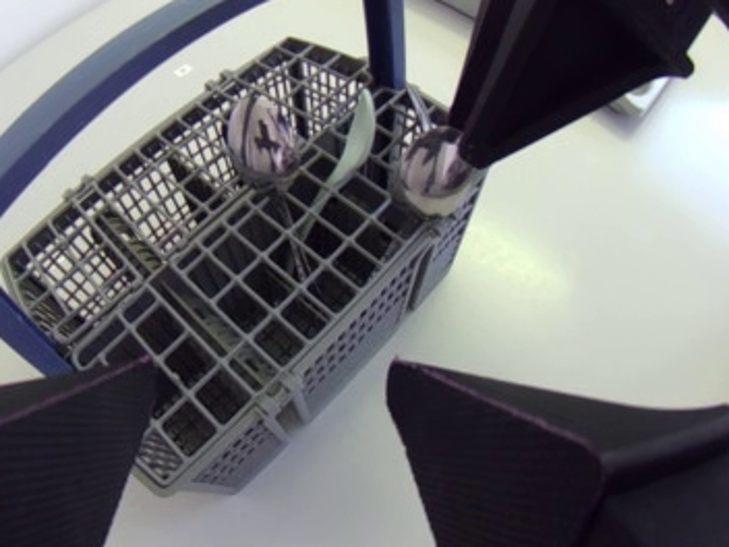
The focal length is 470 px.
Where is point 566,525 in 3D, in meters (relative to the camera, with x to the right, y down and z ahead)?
(0.028, 0.032, 0.051)

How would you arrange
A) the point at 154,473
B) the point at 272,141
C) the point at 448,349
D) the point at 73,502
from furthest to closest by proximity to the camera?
1. the point at 448,349
2. the point at 272,141
3. the point at 154,473
4. the point at 73,502

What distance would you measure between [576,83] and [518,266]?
224mm

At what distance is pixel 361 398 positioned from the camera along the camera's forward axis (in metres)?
0.28

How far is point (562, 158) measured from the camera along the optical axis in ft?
1.25

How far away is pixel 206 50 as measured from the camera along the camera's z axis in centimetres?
44.0

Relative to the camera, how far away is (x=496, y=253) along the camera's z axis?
0.33m

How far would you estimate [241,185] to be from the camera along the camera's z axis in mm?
202

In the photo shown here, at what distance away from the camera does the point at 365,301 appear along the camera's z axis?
181 mm

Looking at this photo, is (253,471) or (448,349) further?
(448,349)

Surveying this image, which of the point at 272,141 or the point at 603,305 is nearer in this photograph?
the point at 272,141

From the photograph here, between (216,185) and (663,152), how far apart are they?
16.85 inches

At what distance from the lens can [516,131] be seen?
0.13 meters

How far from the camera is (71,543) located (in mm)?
57

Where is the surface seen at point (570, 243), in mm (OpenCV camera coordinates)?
(161, -21, 339)

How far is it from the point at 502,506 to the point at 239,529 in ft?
0.74

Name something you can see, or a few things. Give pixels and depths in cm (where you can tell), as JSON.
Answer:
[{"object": "pale green handle", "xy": [357, 123], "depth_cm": 18.6}, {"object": "grey mesh basket", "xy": [249, 289]}, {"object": "spoon bowl", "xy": [259, 133], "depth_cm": 18.4}]

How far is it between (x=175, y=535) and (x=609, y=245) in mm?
368
